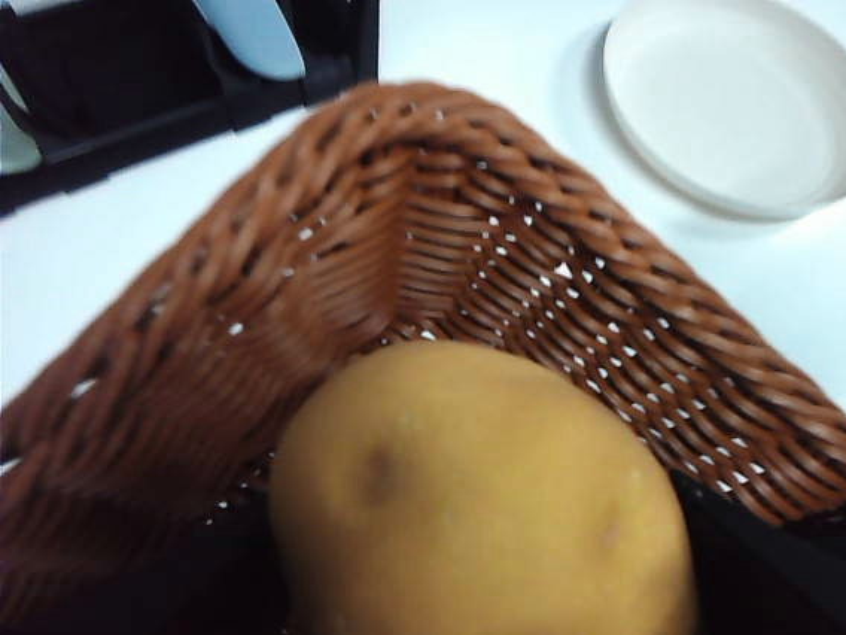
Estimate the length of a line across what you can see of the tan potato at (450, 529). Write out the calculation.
Real size: about 6.3 cm
Endpoints: (274, 529), (682, 529)
Size in pixels = 682 - 274 = 408 px
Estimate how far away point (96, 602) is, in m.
0.084
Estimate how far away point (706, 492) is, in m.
0.119
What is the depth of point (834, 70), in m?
0.508
